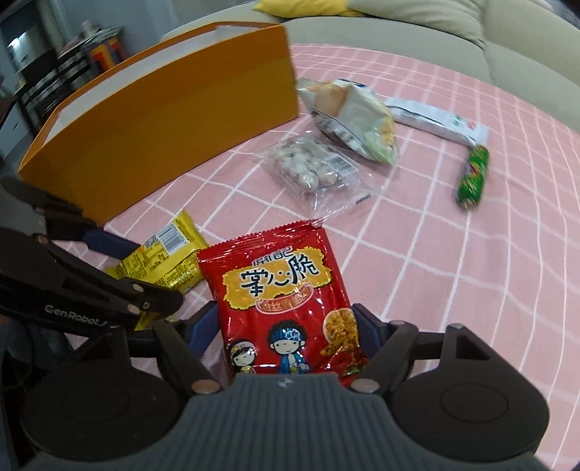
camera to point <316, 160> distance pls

approximately 21.0 centimetres

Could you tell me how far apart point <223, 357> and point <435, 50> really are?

approximately 67.8 centimetres

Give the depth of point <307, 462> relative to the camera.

approximately 3.5 centimetres

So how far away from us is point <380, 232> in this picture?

approximately 19.0 centimetres

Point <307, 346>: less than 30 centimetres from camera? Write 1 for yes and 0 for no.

1

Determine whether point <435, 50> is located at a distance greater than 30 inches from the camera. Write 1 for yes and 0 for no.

0

